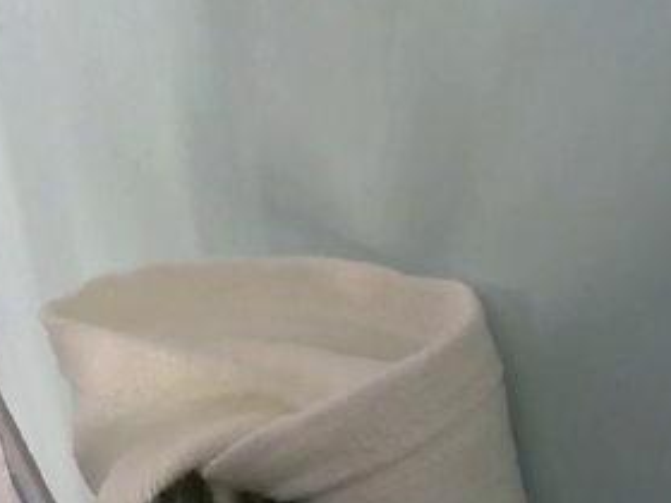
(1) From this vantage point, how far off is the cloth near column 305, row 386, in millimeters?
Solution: 119 mm
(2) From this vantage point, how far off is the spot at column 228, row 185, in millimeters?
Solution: 173 mm
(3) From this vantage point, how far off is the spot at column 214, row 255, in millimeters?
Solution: 188 mm
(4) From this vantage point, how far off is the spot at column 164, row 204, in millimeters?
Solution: 207 mm
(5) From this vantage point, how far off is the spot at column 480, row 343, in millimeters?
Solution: 109 mm
